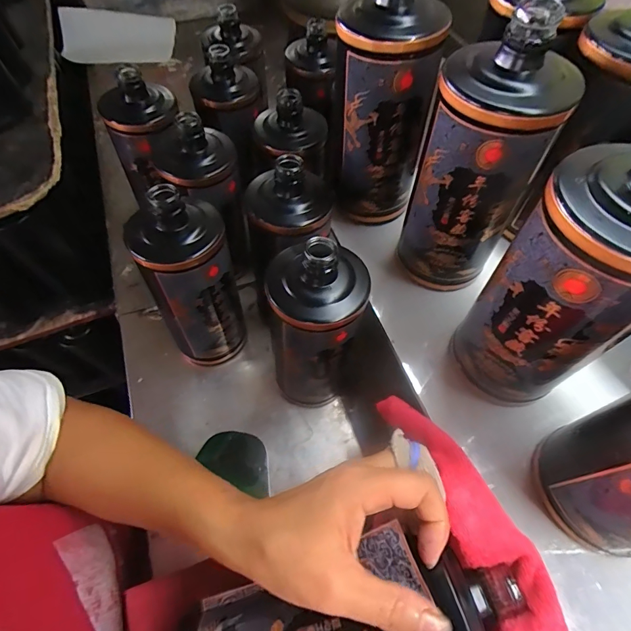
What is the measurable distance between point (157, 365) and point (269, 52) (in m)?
0.675

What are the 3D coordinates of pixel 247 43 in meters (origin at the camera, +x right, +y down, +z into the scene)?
(-0.085, -0.342, 0.477)

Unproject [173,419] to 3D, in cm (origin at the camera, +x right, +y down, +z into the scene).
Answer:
(-14.9, 10.8, 39.6)

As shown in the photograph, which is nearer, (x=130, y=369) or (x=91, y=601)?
(x=91, y=601)

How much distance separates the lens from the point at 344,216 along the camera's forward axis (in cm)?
38.6

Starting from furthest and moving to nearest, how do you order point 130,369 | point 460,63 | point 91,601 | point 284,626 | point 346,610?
point 130,369, point 91,601, point 460,63, point 284,626, point 346,610

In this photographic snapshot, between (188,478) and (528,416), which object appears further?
(528,416)

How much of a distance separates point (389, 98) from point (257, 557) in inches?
12.25

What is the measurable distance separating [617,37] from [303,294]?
27.0 centimetres

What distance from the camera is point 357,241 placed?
1.254ft

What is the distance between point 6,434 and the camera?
24.3 cm

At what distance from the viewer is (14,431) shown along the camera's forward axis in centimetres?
24.8

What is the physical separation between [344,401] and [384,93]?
0.936 feet

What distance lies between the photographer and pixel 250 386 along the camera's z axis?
1.368 feet

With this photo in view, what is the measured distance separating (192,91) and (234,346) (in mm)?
296

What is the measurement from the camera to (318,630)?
0.202 metres

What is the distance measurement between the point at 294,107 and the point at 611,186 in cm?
28.9

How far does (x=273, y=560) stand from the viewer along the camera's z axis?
195 mm

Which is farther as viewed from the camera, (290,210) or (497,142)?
(290,210)

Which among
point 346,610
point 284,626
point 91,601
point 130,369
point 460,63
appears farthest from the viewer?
point 130,369

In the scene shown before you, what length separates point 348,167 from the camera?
0.339 metres

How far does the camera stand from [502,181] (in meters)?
0.243

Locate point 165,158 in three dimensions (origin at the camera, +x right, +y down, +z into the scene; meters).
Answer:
(-0.151, -0.158, 0.382)
